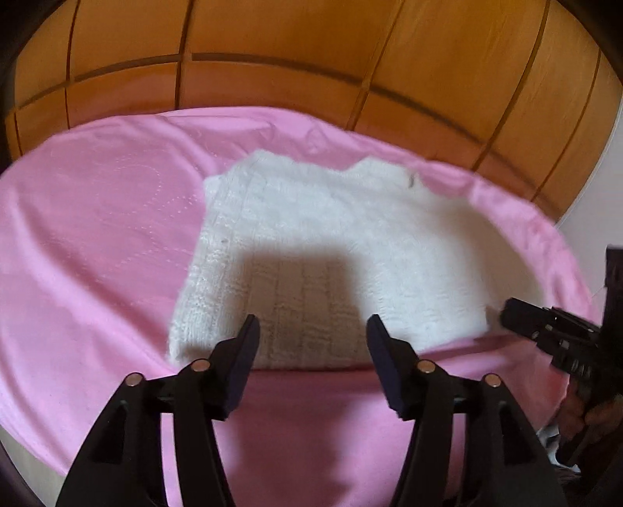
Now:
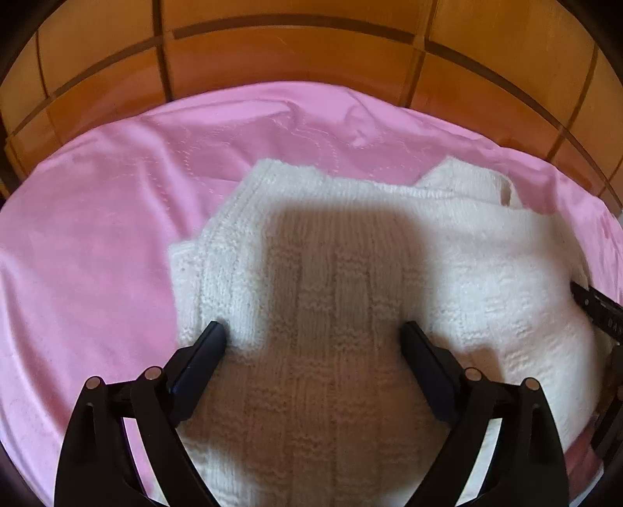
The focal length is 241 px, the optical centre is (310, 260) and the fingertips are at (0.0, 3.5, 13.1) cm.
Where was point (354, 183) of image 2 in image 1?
[311, 166]
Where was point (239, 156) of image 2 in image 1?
[240, 149]
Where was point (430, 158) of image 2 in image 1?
[358, 160]
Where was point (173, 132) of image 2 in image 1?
[190, 130]
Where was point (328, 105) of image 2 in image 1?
[296, 127]
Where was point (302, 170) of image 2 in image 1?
[281, 157]
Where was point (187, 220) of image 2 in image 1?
[211, 175]
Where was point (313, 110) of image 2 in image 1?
[285, 129]
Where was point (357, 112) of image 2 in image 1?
[314, 132]
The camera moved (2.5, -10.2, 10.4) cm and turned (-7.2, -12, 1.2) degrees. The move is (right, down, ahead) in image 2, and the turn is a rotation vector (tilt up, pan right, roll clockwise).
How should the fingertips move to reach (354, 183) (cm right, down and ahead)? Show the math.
Same point in image 1: (311, 166)
Lens distortion: too large to triangulate
Estimated depth ≈ 15.8 cm
Right of the camera ≈ 3.1 cm
Down from the camera ≈ -5.3 cm
From the fingertips = (right, down, depth) - fingertips = (3.1, -5.3, 15.8) - (0.0, 3.5, 13.1) = (3.1, -8.8, 2.7) cm
Between the fingers? no
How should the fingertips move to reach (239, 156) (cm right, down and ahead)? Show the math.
Same point in image 1: (240, 149)
Lens distortion: too large to triangulate
Estimated depth ≈ 19.7 cm
Right of the camera ≈ -6.4 cm
Down from the camera ≈ -9.4 cm
From the fingertips = (right, down, depth) - fingertips = (-6.4, -9.4, 19.7) - (0.0, 3.5, 13.1) = (-6.4, -12.9, 6.6) cm
Between the fingers? no
